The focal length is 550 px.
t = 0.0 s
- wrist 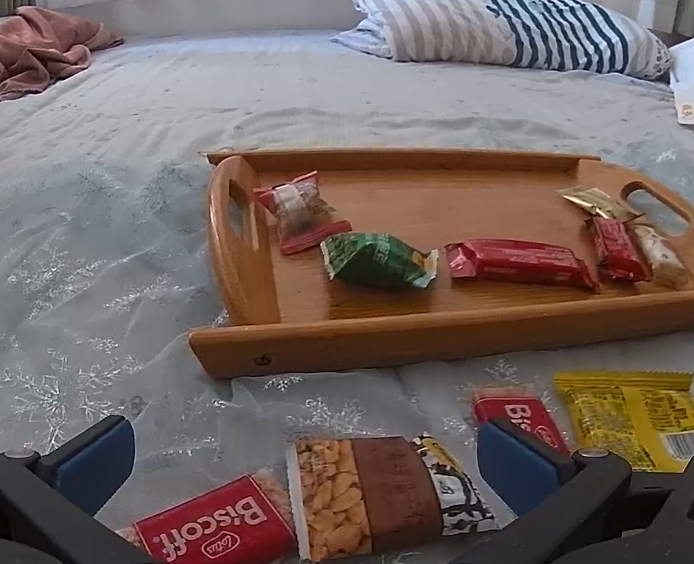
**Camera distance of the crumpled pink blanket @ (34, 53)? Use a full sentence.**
From the lens, the crumpled pink blanket @ (34, 53) is about 89.7 centimetres away.

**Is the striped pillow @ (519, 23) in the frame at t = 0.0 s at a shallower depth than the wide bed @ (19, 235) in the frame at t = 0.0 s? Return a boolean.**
False

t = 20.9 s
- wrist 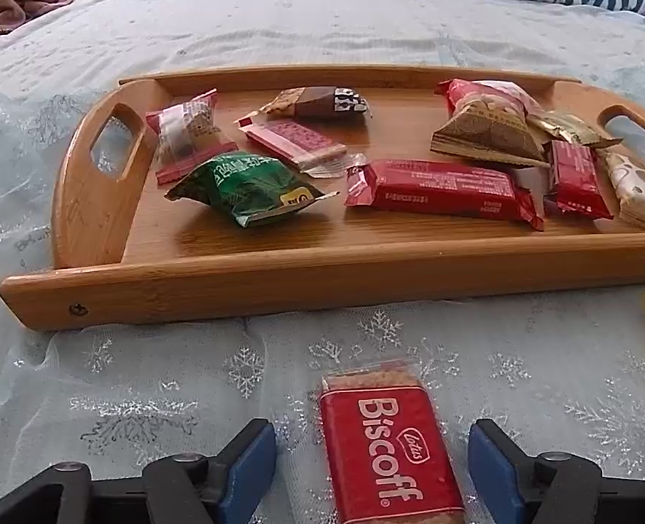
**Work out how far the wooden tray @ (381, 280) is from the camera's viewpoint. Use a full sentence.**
In this image, the depth of the wooden tray @ (381, 280) is roughly 20.3 centimetres.

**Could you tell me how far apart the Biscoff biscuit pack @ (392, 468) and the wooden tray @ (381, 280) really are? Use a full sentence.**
The estimated distance from the wooden tray @ (381, 280) to the Biscoff biscuit pack @ (392, 468) is 7.9 centimetres.

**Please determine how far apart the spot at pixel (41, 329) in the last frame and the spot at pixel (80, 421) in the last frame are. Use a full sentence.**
In the real scene, the spot at pixel (41, 329) in the last frame and the spot at pixel (80, 421) in the last frame are separated by 5.3 centimetres, point to point.

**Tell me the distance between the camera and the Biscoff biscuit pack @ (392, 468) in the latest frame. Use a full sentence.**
The z-distance from the camera to the Biscoff biscuit pack @ (392, 468) in the latest frame is 14.1 centimetres.

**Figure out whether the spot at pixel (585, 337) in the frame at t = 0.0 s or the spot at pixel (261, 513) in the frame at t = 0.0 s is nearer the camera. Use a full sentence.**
When the spot at pixel (261, 513) in the frame at t = 0.0 s and the spot at pixel (585, 337) in the frame at t = 0.0 s are compared by distance to the camera, the closer is the spot at pixel (261, 513) in the frame at t = 0.0 s.

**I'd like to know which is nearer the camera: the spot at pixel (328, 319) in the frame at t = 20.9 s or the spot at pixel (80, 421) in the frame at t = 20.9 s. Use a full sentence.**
Between the spot at pixel (328, 319) in the frame at t = 20.9 s and the spot at pixel (80, 421) in the frame at t = 20.9 s, the one more in the foreground is the spot at pixel (80, 421) in the frame at t = 20.9 s.

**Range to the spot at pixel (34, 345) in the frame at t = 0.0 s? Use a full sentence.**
Along the camera's viewing axis, the spot at pixel (34, 345) in the frame at t = 0.0 s is 24.6 centimetres out.

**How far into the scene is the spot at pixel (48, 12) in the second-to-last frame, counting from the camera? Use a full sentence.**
From where the picture was taken, the spot at pixel (48, 12) in the second-to-last frame is about 115.8 centimetres away.

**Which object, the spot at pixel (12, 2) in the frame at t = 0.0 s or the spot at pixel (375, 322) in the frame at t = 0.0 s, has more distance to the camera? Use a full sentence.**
Of the spot at pixel (12, 2) in the frame at t = 0.0 s and the spot at pixel (375, 322) in the frame at t = 0.0 s, the one with the larger depth is the spot at pixel (12, 2) in the frame at t = 0.0 s.

